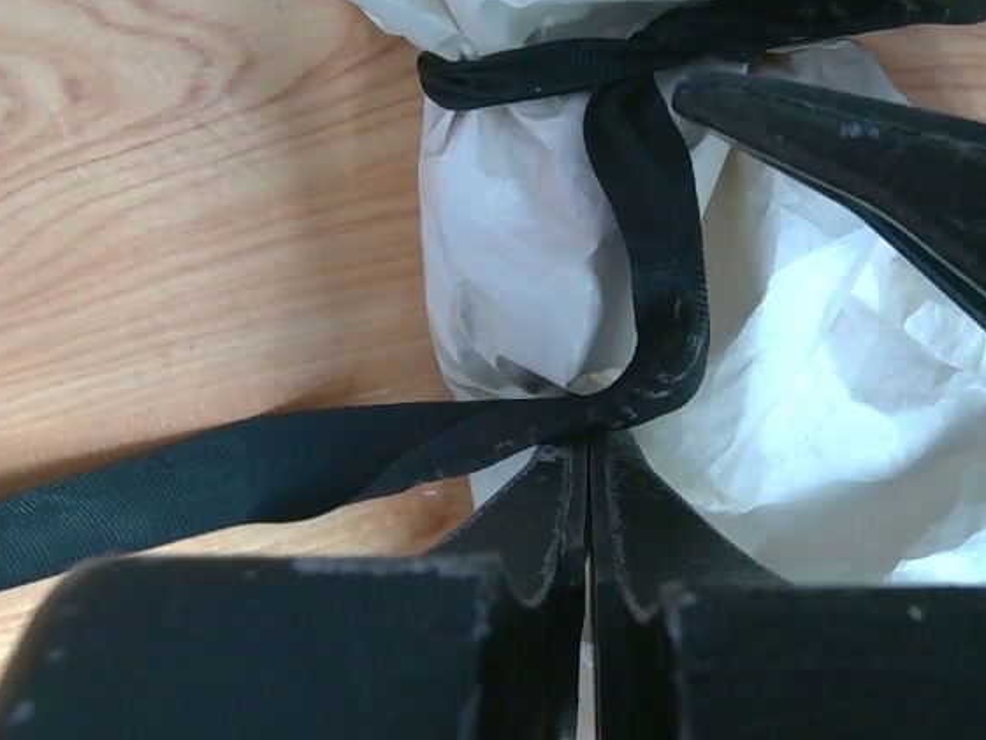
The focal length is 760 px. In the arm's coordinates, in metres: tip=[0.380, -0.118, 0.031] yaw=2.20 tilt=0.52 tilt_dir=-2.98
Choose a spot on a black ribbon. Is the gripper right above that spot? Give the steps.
Black ribbon: at (656, 250)
Where the gripper would land: (566, 365)
Error right in the image ~ 0.000 m
Error up in the image ~ 0.044 m
Image right, in the arm's axes = (cos(yaw), sin(yaw)) = (cos(2.20), sin(2.20)) = (-0.589, 0.808)
Image up, in the arm's axes = (-sin(yaw), cos(yaw)) = (-0.808, -0.589)
Move = error right * image right + error up * image up = 0.000 * (-0.589, 0.808) + 0.044 * (-0.808, -0.589) = (-0.036, -0.026) m
Goal = tip + move = (0.380, -0.118) + (-0.036, -0.026) = (0.344, -0.144) m
Length of the move = sqrt((-0.036)**2 + (-0.026)**2) = 0.044 m
Lined up (within 0.02 m)? 0.044 >= 0.02, so no
